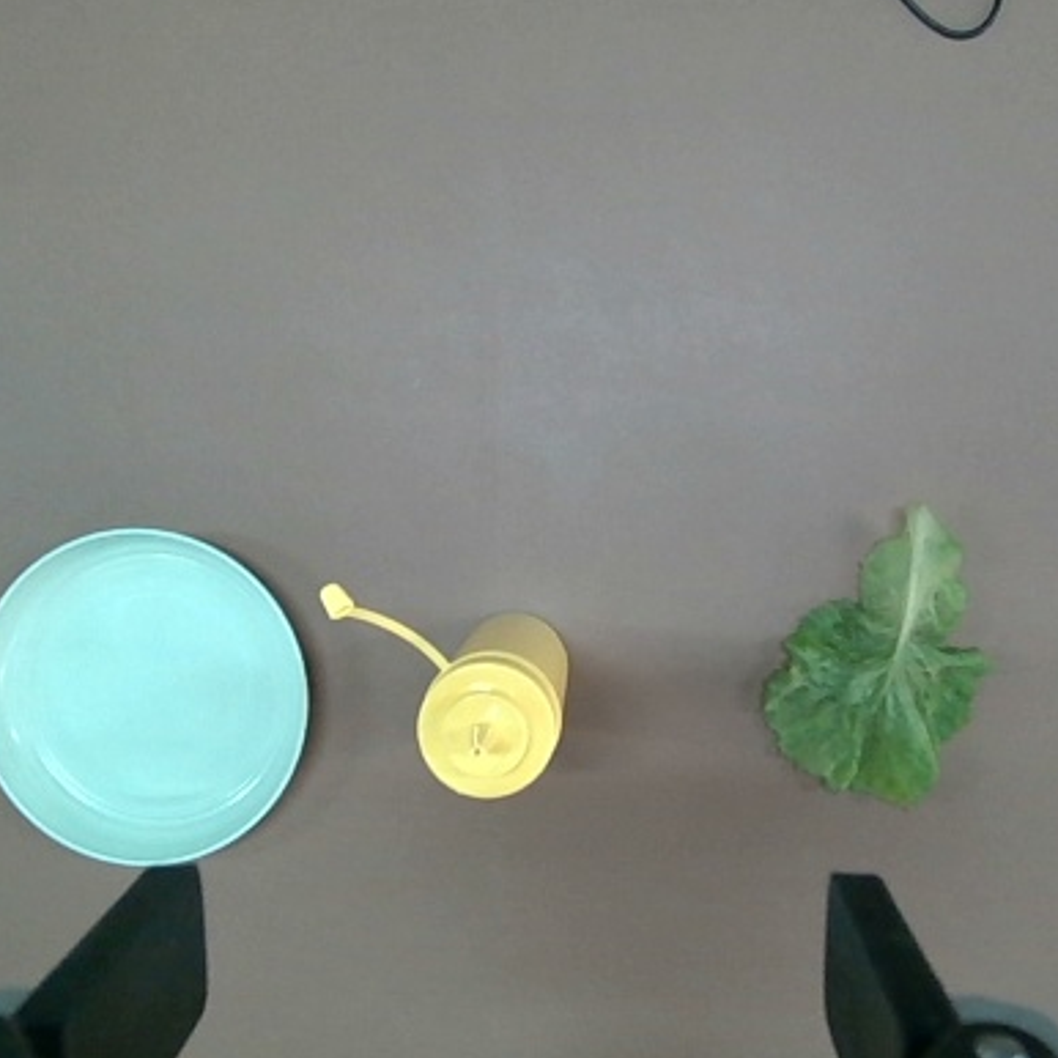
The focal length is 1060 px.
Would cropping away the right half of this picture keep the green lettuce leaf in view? no
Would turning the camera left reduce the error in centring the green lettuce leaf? no
